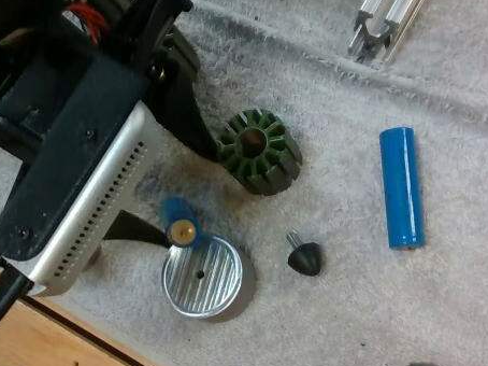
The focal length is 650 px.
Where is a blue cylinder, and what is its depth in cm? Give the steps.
Position in the image: (399, 155)
Edge pixels: (396, 128), (407, 247)
Apparent size = √((407 − 396)² + (247 − 128)²) = 120 px
Actual size ≈ 6.5 cm
Distance = focal length × actual size / apparent size = 650 × 6.5 / 120 = 35.2 cm
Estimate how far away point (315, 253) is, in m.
0.363
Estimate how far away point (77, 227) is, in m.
0.251
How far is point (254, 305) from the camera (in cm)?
38.3
